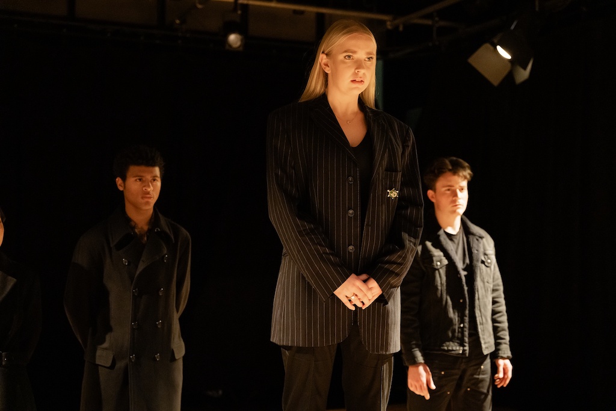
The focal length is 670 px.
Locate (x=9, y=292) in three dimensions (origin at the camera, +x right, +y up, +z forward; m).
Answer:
(-1.28, -0.37, 2.87)

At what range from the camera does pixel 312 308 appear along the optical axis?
202 cm

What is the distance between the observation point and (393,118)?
225 centimetres

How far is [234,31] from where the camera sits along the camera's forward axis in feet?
15.3

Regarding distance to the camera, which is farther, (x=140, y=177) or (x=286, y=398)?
(x=140, y=177)

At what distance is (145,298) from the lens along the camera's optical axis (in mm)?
3191

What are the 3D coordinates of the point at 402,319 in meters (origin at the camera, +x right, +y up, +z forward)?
(0.44, -0.53, 3.11)

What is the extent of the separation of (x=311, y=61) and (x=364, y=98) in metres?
0.27

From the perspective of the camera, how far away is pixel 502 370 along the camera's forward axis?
10.6ft

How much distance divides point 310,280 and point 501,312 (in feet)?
5.55

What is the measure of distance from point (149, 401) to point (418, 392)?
1253 mm

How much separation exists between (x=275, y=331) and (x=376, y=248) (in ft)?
1.34

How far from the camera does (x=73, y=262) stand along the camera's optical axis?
3178 millimetres

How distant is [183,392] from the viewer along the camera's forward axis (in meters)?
4.95

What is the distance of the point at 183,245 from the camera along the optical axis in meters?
3.46

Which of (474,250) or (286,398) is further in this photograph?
(474,250)

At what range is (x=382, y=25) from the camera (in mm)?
5379

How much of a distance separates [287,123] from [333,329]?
66cm

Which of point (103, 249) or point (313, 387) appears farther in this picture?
point (103, 249)

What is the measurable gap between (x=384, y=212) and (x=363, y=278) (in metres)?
0.23

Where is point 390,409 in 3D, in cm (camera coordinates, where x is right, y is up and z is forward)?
(61, -151, 496)
